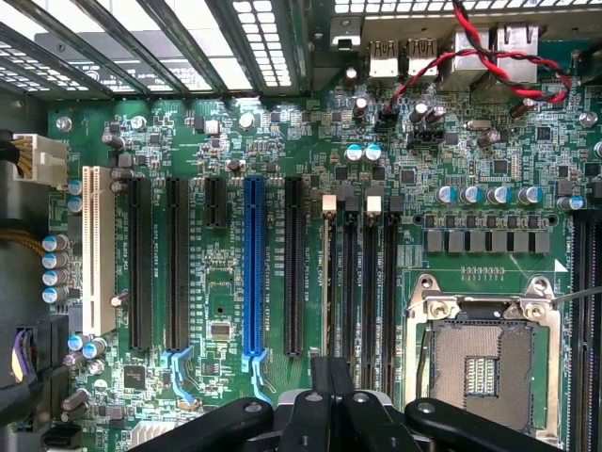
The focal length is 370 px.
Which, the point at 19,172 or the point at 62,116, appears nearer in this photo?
the point at 19,172

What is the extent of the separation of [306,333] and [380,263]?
53mm

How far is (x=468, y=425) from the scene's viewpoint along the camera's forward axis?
89 mm

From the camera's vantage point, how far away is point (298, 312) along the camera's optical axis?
7.46 inches

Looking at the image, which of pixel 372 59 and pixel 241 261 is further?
pixel 241 261

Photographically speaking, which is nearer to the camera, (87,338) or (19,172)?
(19,172)

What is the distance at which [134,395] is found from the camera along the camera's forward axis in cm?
20.1

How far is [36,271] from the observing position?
197 mm

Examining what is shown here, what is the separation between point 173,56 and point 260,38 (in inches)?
1.68

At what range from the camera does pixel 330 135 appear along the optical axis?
0.629ft

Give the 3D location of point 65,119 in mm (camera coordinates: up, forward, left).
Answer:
(60, 198, 127)

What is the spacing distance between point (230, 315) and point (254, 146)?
0.296 ft

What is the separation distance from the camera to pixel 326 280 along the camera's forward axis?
7.46 inches

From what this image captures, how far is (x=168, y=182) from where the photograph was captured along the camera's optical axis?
18.8cm

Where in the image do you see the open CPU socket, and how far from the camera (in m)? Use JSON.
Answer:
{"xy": [483, 354], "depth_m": 0.186}

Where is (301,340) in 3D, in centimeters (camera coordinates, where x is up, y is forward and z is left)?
(-5.7, 19.2, -0.1)

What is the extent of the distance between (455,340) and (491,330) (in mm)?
18

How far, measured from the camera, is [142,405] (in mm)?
200
